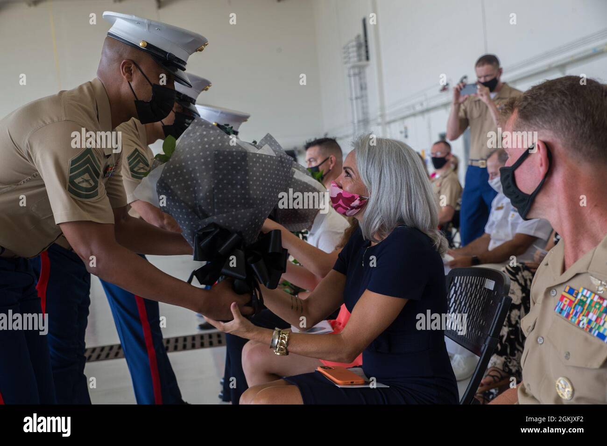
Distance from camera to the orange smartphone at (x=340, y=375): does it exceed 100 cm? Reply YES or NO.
YES

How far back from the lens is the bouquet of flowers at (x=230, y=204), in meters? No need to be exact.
1.82 m

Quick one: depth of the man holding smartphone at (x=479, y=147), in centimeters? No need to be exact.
462 cm

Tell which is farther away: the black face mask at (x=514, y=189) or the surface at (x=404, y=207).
the surface at (x=404, y=207)

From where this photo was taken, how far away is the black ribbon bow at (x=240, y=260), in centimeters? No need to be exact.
183 cm

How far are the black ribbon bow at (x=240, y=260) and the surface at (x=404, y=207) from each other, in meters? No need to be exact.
0.50 m

